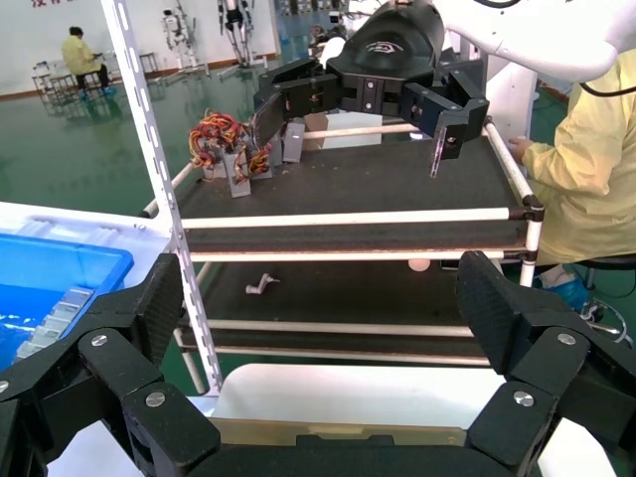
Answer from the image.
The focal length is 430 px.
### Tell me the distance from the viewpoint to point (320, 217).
Approximately 44.3in

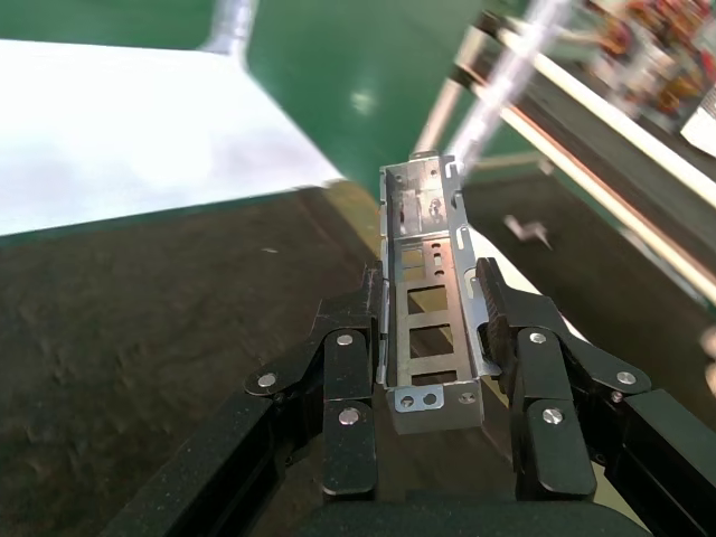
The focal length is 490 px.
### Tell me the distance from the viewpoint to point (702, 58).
Approximately 40.0in

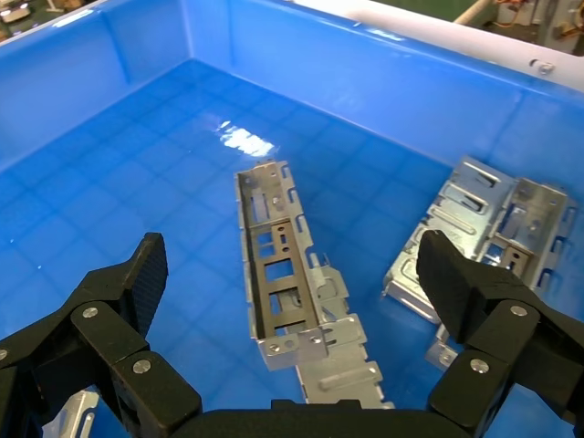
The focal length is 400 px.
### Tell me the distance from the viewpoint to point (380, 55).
Approximately 10.4in

